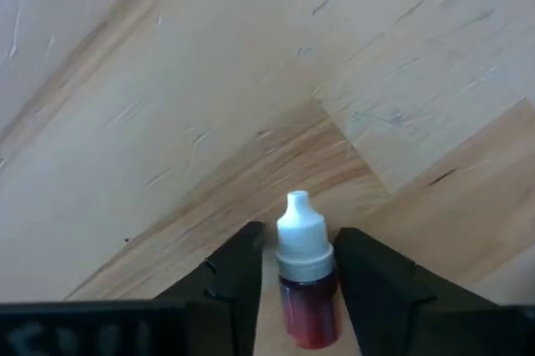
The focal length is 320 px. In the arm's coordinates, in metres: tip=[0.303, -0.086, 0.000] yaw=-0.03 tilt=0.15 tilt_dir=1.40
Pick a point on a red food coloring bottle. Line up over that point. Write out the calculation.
Red food coloring bottle: pixel (307, 296)
Where the gripper would land: (302, 236)
Error right in the picture ~ -0.001 m
Error up in the picture ~ -0.012 m
Picture right, in the arm's axes = (cos(yaw), sin(yaw)) = (cos(-0.03), sin(-0.03)) = (1.000, -0.030)
Picture up, in the arm's axes = (-sin(yaw), cos(yaw)) = (0.030, 1.000)
Move = error right * picture right + error up * picture up = -0.001 * (1.000, -0.030) + (-0.012) * (0.030, 1.000) = (-0.001, -0.012) m
New position = tip + move = (0.303, -0.086) + (-0.001, -0.012) = (0.302, -0.098) m
Distance to move = sqrt((-0.001)**2 + (-0.012)**2) = 0.012 m
Lined up before the move (within 0.02 m)? 0.012 < 0.02, so yes
